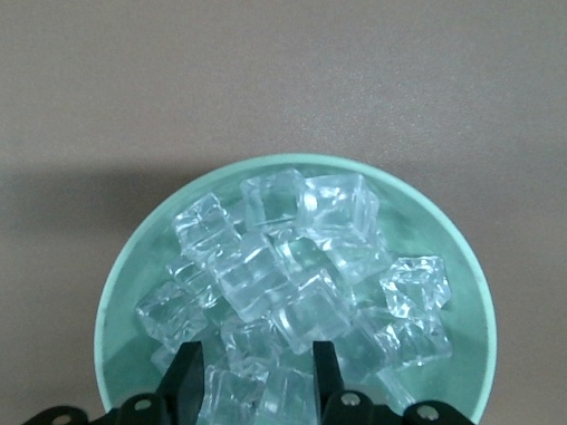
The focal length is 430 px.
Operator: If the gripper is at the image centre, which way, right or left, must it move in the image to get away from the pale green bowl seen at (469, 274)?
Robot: left
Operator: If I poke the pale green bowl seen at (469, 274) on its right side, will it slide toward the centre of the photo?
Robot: yes
